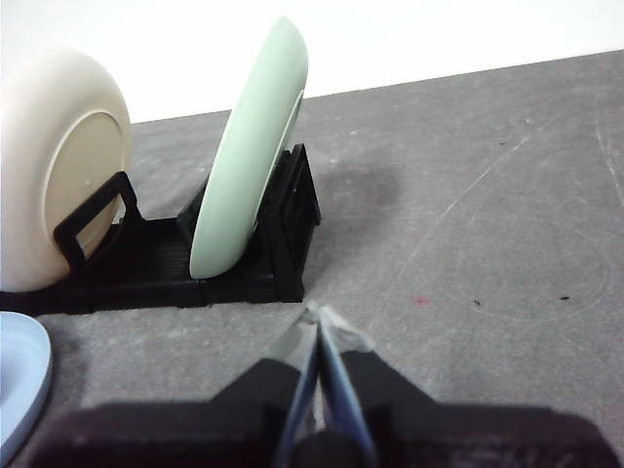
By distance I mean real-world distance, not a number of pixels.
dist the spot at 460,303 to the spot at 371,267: 3.0 in.
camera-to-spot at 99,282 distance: 14.5 in.
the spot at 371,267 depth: 13.5 in.
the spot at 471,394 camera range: 9.3 in.
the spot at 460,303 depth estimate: 11.5 in.
